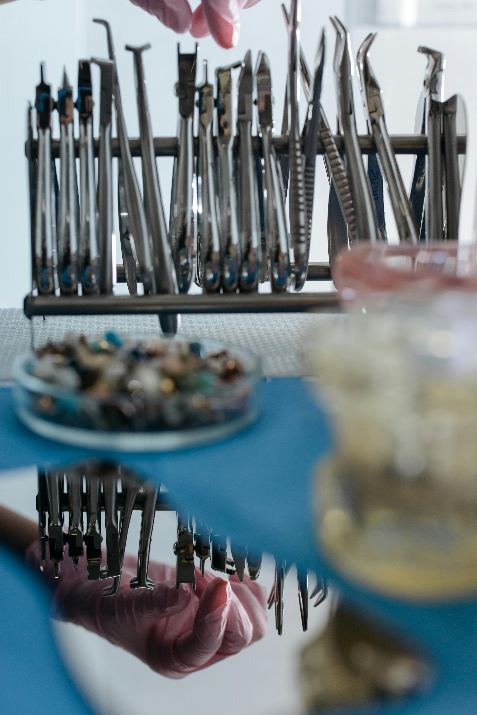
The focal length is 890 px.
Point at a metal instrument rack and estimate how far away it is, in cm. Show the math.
Location: (206, 299)
Edges: (24, 309), (463, 152)
Size in pixels = √((463 - 24)² + (309 - 152)²) = 466 px
Physical size ≈ 23.3 cm
Distance from the camera = focal length · physical size / size in pixels = 890 · 23.3 / 466 = 44.5 cm
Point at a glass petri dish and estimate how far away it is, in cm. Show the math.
Location: (140, 408)
Edges: (18, 415), (260, 402)
Size in pixels = √((260 - 18)² + (415 - 402)²) = 242 px
Physical size ≈ 8.8 cm
Distance from the camera = focal length · physical size / size in pixels = 890 · 8.8 / 242 = 32.4 cm
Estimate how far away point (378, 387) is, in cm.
25.9
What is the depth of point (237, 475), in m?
0.310
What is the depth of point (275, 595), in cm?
26.5
